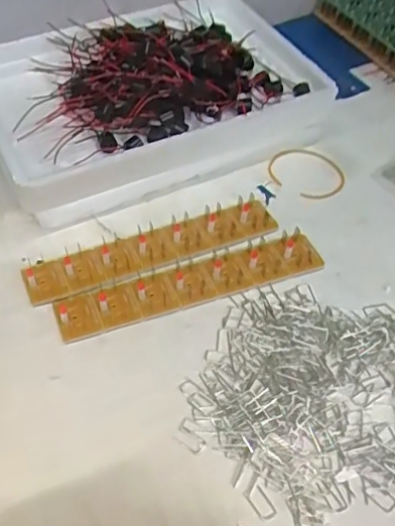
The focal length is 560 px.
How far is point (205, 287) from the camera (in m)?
0.339
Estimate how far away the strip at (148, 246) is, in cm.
36.0
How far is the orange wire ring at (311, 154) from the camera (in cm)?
40.7
